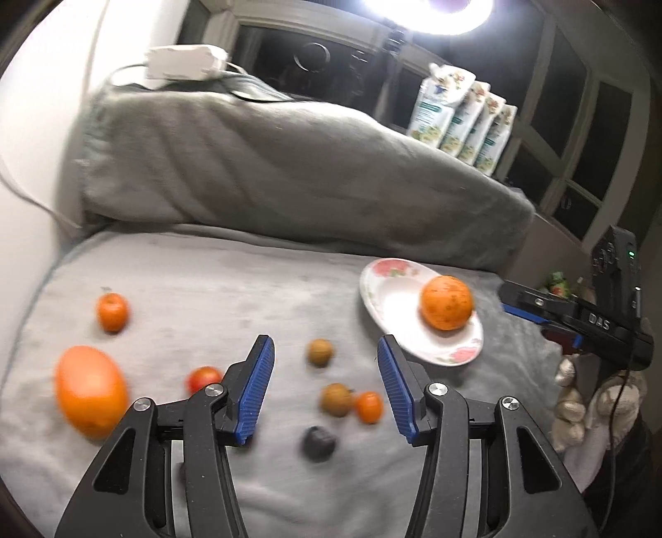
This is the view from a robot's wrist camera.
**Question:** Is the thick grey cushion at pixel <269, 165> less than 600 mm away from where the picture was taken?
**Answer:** Yes.

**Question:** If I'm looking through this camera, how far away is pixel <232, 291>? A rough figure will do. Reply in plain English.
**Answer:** I'd say 270 mm.

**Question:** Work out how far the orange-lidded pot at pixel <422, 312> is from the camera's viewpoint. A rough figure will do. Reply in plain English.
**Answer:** I can't spot any orange-lidded pot.

